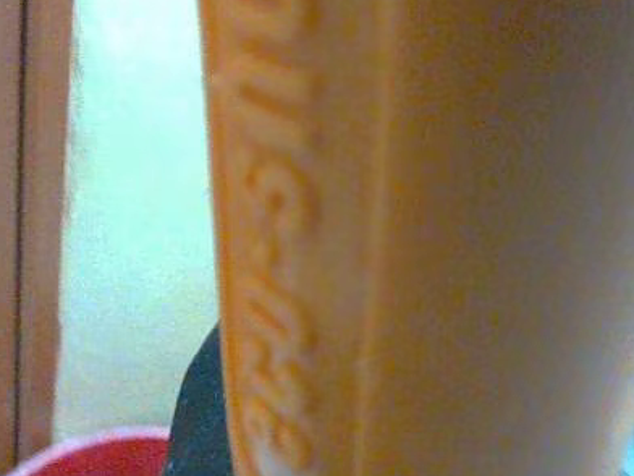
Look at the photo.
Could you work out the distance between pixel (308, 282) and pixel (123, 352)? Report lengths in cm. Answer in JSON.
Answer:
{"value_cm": 76.8}
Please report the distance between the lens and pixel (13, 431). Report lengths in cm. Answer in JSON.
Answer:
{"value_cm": 74.0}
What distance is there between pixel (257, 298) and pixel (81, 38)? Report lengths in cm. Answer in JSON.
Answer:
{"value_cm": 55.7}
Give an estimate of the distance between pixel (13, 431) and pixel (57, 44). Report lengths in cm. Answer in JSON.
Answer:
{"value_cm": 44.7}
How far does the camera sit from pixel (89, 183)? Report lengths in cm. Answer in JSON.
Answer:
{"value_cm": 62.6}
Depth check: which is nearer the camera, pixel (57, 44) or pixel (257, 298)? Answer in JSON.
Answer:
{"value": "pixel (257, 298)"}
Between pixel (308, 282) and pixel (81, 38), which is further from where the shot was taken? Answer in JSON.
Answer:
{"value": "pixel (81, 38)"}
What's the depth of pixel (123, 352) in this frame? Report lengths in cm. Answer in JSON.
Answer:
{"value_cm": 77.7}
